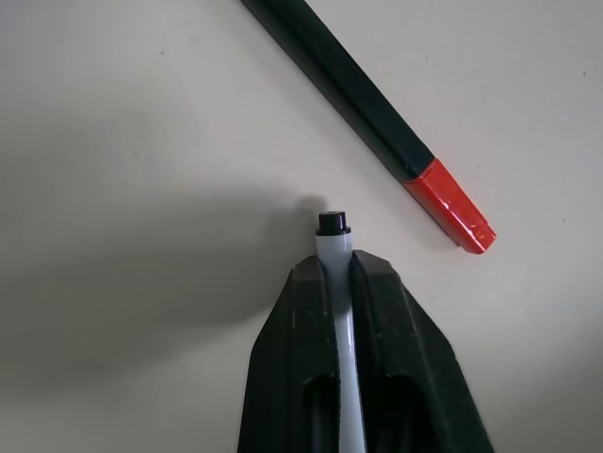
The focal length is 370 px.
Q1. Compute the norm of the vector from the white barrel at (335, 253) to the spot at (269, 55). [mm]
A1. ~55mm

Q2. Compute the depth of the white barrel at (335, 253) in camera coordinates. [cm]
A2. ~9.1cm

